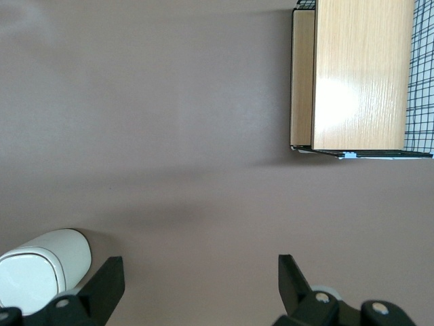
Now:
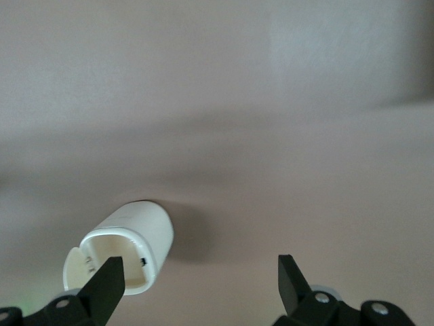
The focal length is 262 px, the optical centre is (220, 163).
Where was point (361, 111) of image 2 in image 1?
[241, 167]
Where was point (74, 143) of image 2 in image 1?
[10, 175]
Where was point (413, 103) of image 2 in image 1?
[276, 164]
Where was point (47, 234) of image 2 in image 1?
out of view
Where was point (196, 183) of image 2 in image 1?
[116, 216]
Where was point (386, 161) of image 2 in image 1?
[261, 205]
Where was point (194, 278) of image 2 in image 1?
hidden
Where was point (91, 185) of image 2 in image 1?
[20, 213]
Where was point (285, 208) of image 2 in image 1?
[187, 239]
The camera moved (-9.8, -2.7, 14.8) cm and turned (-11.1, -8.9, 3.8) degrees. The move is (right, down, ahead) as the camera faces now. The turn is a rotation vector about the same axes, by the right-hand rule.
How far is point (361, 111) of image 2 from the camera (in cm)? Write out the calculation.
Match in image 1: (241, 167)
Lens distortion: small
With the camera's turn undone = (241, 167) rotated by (11.1, 8.9, -3.8) degrees = (282, 112)
Shift in x = 282 - 361 = -79 px
Pixels from centre = 282 - 220 = 62 px
Depth = (focal length · move right - pixels from centre · move ahead) / shift = (262 · (-9.8) - 62 · 14.8) / (-79) = (-2567.6 - 917.6) / (-79) = -3485.2 / (-79) = 44.1 cm
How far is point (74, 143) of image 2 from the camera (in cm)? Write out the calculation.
Match in image 1: (10, 175)
Lens distortion: small
With the camera's turn undone = (10, 175) rotated by (11.1, 8.9, -3.8) degrees = (69, 137)
Shift in y = 137 - 143 = -6 px, too small to triangulate
Estimated depth ≈ 53.9 cm
